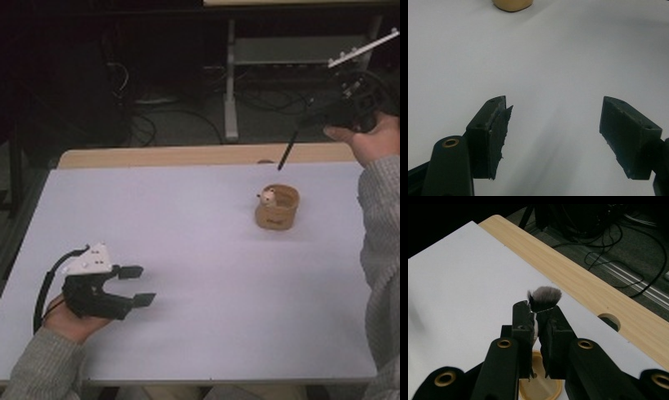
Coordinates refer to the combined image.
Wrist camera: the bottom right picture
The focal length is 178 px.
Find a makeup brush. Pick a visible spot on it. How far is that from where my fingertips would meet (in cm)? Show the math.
Where the fingertips would meet: pixel (530, 312), depth ≈ 11.2 cm
Makeup brush: pixel (545, 299), depth ≈ 9.1 cm
Ahead = object depth - fingertip depth = 9.1 - 11.2 = -2.1 cm
Right of the fingertips ≈ 0.6 cm
Down from the fingertips ≈ -0.8 cm
Straight-line distance = sqrt(ahead^2 + right^2 + down^2) = sqrt((-2.1)^2 + 0.6^2 + (-0.8)^2) = 2.3 cm
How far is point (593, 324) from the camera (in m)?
0.35
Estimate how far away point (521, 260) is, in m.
0.48
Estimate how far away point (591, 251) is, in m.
1.39
